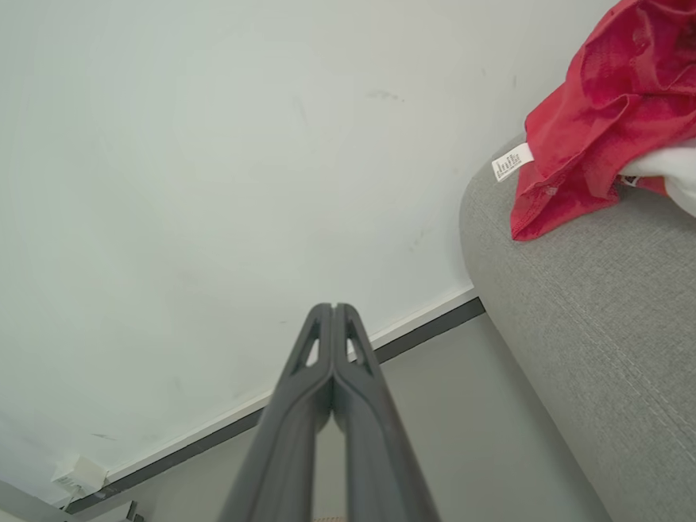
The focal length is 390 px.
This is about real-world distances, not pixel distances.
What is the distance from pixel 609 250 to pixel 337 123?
409 mm

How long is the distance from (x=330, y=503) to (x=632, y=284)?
1.785ft

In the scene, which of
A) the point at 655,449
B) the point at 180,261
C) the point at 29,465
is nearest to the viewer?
the point at 655,449

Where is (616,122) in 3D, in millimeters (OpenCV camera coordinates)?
(160, -82, 236)

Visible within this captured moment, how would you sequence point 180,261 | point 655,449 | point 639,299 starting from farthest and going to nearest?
1. point 180,261
2. point 639,299
3. point 655,449

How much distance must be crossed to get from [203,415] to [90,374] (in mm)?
249

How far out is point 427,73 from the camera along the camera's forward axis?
1.788 ft

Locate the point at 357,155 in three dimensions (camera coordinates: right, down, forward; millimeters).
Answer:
(12, -158, 591)

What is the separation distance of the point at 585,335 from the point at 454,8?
453 mm

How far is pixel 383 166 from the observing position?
0.602 meters

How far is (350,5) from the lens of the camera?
1.642 ft

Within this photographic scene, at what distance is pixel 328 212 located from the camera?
24.81 inches

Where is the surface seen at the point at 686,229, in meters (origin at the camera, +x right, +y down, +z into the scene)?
(0.196, -0.019, 0.225)

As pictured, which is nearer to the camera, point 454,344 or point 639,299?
point 639,299

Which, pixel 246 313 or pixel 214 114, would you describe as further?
pixel 246 313

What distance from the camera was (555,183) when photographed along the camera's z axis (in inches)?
11.12

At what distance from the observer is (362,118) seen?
56.6 centimetres

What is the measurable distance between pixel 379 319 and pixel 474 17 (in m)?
0.497

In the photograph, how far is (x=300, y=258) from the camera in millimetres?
668

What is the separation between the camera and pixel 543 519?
443mm

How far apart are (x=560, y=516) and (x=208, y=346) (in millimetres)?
635

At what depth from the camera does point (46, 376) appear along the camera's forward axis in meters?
0.748

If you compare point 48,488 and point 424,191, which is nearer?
point 424,191
